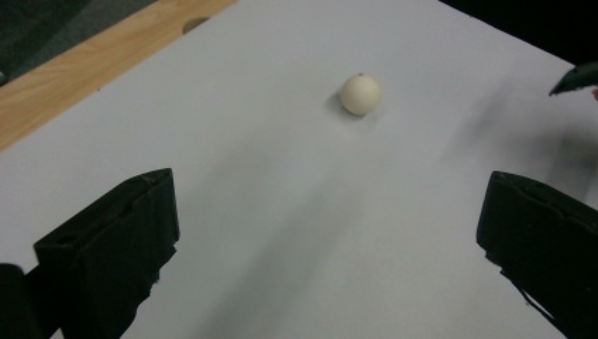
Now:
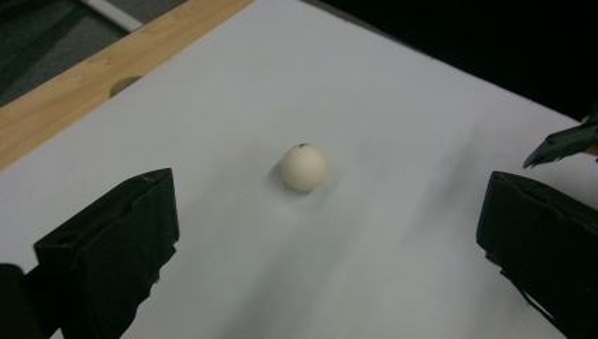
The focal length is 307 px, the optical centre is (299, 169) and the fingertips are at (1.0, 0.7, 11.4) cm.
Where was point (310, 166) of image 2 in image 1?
[366, 93]
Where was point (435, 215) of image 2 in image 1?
[465, 147]
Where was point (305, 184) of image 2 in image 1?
[360, 108]
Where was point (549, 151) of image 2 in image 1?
[573, 78]
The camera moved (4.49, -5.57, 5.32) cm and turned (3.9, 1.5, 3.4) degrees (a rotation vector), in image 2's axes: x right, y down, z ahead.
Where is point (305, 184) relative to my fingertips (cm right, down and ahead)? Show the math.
In image 1: (360, 108)
Lens distortion: small
With the camera's turn undone = (360, 108) rotated by (-3.9, -1.5, -3.4) degrees = (348, 126)
Disparity in y = 126 - 184 = -58 px
Pixels from centre = 126 - 169 = -43 px
Depth = (focal length · move down - pixels from centre · move ahead) / disparity = (307 · (-5.57) - (-43) · 5.32) / (-58) = (-1709.99 - (-228.76)) / (-58) = -1481.23 / (-58) = 25.5 cm
Right of the camera = (x - centre x) · depth / focal length = (305 - 299) · 25.5 / 307 = 0.5 cm
Down from the camera = (y - centre y) · depth / focal length = (184 - 169) · 25.5 / 307 = 1.2 cm
From the fingertips = (right, down, depth) - fingertips = (0.5, 1.2, 25.5) - (1.0, 0.7, 11.4) = (-0.5, 0.5, 14.1) cm
Between the fingers? no
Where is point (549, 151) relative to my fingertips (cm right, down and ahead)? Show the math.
In image 1: (573, 78)
Lens distortion: small
With the camera's turn undone = (573, 78) rotated by (-3.9, -1.5, -3.4) degrees = (549, 87)
Disparity in y = 87 - 151 = -64 px
Pixels from centre = 87 - 169 = -82 px
Depth = (focal length · move down - pixels from centre · move ahead) / disparity = (307 · (-5.57) - (-82) · 5.32) / (-64) = (-1709.99 - (-436.24)) / (-64) = -1273.75 / (-64) = 19.9 cm
Right of the camera ≈ 16.4 cm
Down from the camera ≈ -1.2 cm
From the fingertips = (right, down, depth) - fingertips = (16.4, -1.2, 19.9) - (1.0, 0.7, 11.4) = (15.4, -1.9, 8.5) cm
Between the fingers? no
